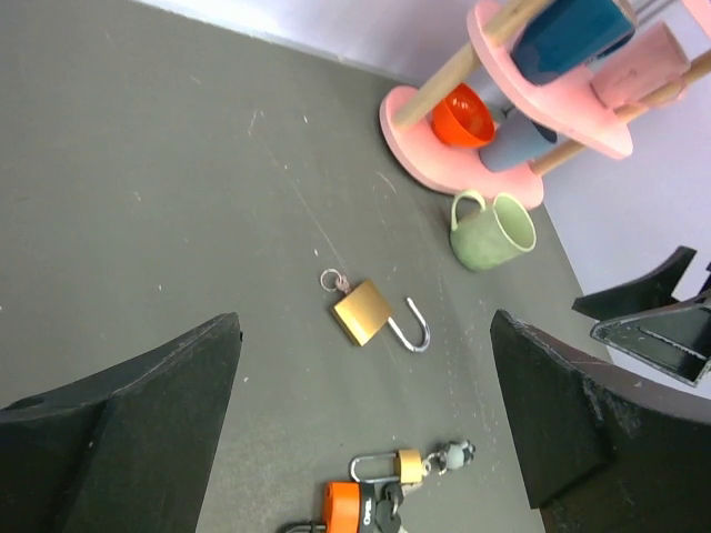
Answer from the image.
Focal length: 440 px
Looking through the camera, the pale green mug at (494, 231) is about 57 centimetres away.
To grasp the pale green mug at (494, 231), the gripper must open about 12 centimetres.
